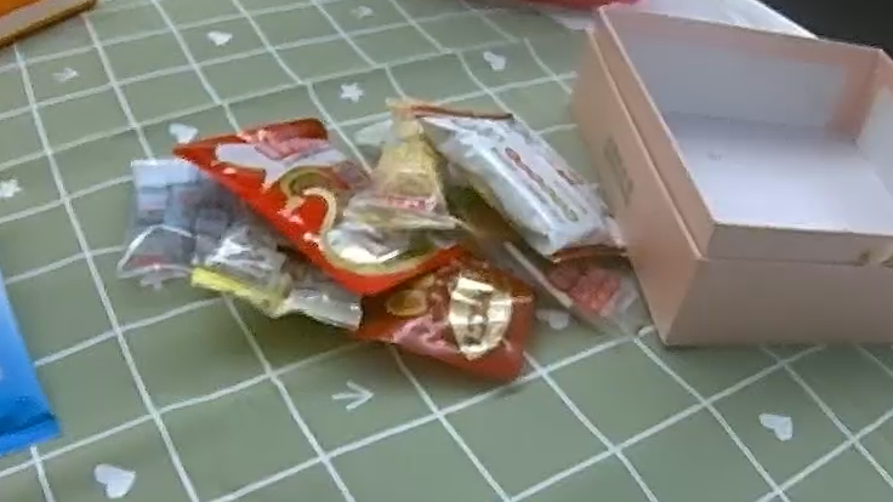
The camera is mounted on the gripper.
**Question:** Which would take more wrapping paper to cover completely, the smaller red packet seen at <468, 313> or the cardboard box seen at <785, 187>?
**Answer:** The cardboard box.

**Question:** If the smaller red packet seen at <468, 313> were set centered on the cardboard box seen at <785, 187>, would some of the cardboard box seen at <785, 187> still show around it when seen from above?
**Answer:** Yes.

